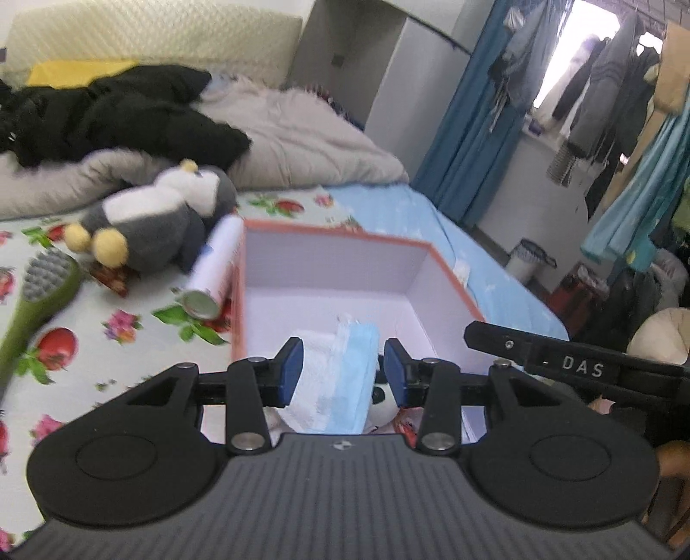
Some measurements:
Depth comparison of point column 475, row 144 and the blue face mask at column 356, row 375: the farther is point column 475, row 144.
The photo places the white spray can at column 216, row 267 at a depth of 429 mm.
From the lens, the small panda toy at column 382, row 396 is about 336 mm away.
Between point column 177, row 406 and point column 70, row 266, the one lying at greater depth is point column 70, row 266.
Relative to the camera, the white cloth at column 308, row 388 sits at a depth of 329 mm.
